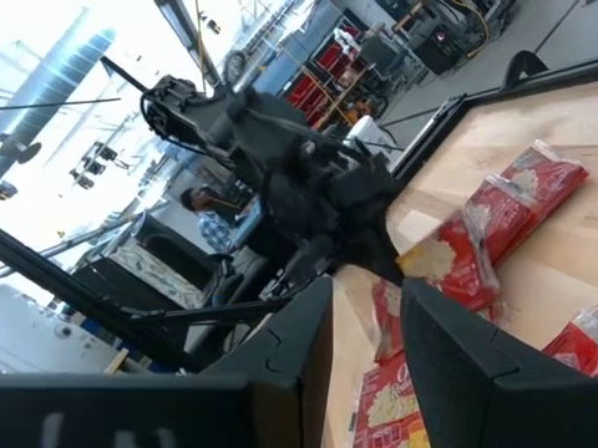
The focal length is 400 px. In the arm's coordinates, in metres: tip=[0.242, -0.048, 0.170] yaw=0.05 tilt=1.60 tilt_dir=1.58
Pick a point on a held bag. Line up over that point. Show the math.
Held bag: at (475, 237)
Spot straight below the gripper: below the image
Gap right in the image ≈ 0.028 m
Gap up in the image ≈ 0.287 m
Image right, in the arm's axes = (cos(yaw), sin(yaw)) = (cos(0.05), sin(0.05)) = (0.999, 0.050)
Image up, in the arm's axes = (-sin(yaw), cos(yaw)) = (-0.050, 0.999)
Move = gap right · image right + gap up · image up = 0.028 · (0.999, 0.050) + 0.287 · (-0.050, 0.999) = (0.014, 0.288) m
Target = tip + move = (0.242, -0.048) + (0.014, 0.288) = (0.256, 0.240) m
Distance to move = √(0.014² + 0.288²) = 0.288 m
Lined up already (within 0.02 m)? 0.288 ≥ 0.02, so no
